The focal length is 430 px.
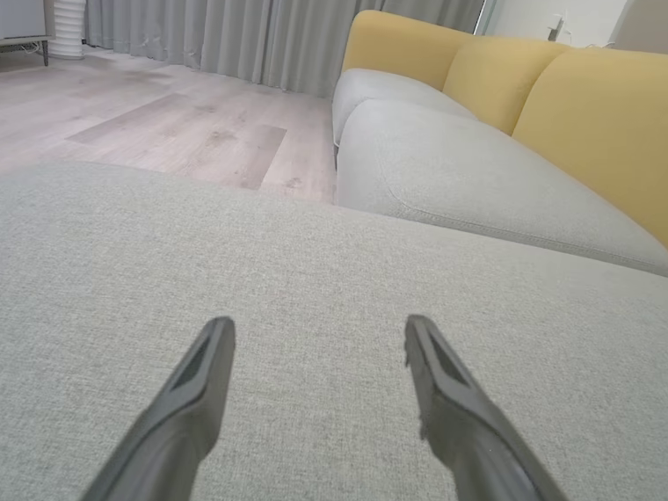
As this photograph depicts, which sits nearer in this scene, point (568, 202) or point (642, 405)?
point (642, 405)

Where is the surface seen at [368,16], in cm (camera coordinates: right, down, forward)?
(21.0, -143.0, 276.7)

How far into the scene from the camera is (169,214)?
1.230 ft

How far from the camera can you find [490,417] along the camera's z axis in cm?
7.3

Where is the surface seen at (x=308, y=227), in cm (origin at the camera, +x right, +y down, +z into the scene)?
(-2.5, -2.2, 40.9)

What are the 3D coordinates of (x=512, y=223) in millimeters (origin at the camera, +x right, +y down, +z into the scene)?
(283, -42, 697)

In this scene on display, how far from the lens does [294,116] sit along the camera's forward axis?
2812mm

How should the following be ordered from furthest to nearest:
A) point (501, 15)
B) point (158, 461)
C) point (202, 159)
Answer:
point (501, 15)
point (202, 159)
point (158, 461)

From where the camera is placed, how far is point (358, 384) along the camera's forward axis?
0.236 meters

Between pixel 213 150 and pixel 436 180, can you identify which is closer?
pixel 436 180

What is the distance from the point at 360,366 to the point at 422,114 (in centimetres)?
122.7

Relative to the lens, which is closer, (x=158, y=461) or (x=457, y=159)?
(x=158, y=461)

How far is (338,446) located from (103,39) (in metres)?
4.281

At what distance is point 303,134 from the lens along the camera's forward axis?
243.3cm

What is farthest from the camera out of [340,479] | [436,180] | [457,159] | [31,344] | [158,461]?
[457,159]

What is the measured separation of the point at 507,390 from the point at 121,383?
22.1 cm

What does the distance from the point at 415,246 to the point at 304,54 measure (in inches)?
140.65

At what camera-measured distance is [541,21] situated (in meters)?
2.387

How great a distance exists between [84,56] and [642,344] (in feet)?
12.242

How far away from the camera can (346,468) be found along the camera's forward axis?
19.3 centimetres

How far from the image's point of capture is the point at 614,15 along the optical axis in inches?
69.46

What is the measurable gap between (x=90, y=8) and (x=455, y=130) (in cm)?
359.4

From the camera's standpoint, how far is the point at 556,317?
1.136 ft
